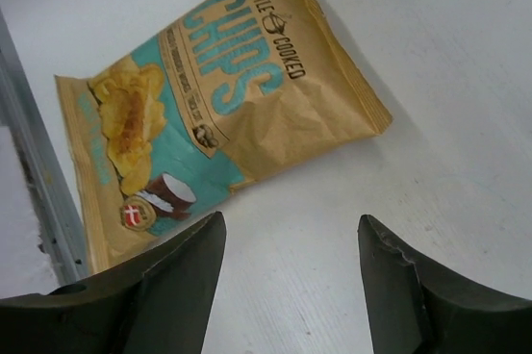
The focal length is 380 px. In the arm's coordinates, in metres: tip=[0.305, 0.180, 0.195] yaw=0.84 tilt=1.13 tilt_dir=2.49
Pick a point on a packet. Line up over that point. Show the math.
Packet: pixel (245, 88)
Going straight down, the gripper lands at: (333, 250)
Error right in the image ≈ -0.052 m
Error up in the image ≈ 0.104 m
Image right, in the arm's axes = (cos(yaw), sin(yaw)) = (cos(0.84), sin(0.84)) = (0.667, 0.745)
Image up, in the arm's axes = (-sin(yaw), cos(yaw)) = (-0.745, 0.667)
Move = error right · image right + error up · image up = -0.052 · (0.667, 0.745) + 0.104 · (-0.745, 0.667) = (-0.112, 0.031) m
Target = tip + move = (0.305, 0.180) + (-0.112, 0.031) = (0.193, 0.211) m
Distance to move = √((-0.112)² + 0.031²) = 0.116 m
Lined up to begin with (within 0.02 m)? 0.116 ≥ 0.02, so no
